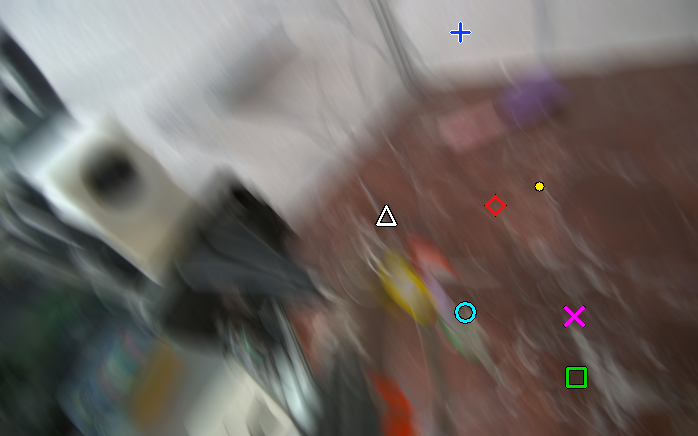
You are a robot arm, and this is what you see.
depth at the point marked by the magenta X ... 26.1 centimeters.
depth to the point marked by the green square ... 23.5 centimeters.
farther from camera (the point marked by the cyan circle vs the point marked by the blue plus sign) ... The point marked by the blue plus sign.
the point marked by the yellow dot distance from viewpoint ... 36.3 centimeters.
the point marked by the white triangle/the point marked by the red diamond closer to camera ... The point marked by the red diamond.
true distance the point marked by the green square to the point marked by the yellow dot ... 23.7 centimeters.
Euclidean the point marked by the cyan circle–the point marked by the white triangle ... 23.8 centimeters.
